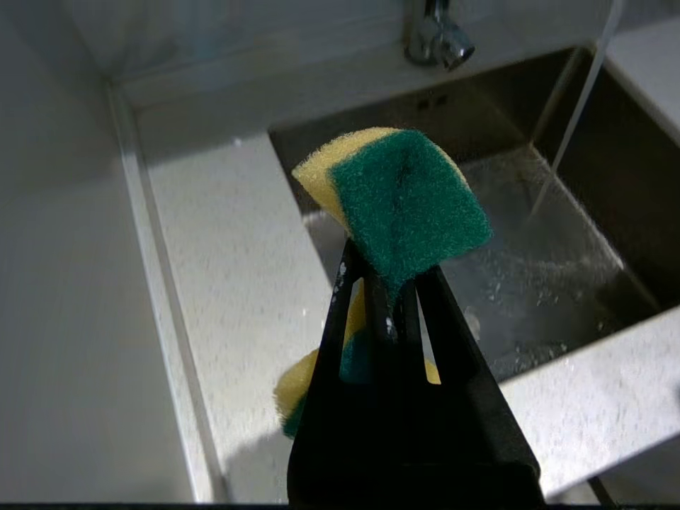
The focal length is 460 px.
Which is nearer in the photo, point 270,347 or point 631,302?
point 270,347

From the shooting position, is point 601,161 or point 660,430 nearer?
point 660,430

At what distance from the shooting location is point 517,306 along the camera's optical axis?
646mm

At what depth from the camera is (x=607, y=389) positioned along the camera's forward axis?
0.425m

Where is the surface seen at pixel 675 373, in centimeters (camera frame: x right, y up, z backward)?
(31.8, -11.2, -43.2)

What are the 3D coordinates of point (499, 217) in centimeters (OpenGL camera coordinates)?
(24.7, 5.8, -71.6)

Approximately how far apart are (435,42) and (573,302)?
1.317ft

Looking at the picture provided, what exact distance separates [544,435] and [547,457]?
0.018 m

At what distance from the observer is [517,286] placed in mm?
657

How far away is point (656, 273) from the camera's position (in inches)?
25.30

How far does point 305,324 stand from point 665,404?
1.107ft

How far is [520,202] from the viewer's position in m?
0.733

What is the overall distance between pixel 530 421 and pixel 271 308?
25.3 centimetres

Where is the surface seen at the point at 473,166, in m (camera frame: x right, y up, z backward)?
(0.217, 0.145, -0.756)

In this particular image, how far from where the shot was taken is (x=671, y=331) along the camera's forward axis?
0.456 meters

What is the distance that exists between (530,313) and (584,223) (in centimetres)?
18.6

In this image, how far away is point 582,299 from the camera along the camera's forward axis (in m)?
0.657

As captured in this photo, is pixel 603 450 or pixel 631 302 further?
pixel 631 302

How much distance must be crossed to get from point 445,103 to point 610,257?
1.143ft

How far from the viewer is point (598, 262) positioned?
685 millimetres

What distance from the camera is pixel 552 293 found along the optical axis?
660 millimetres
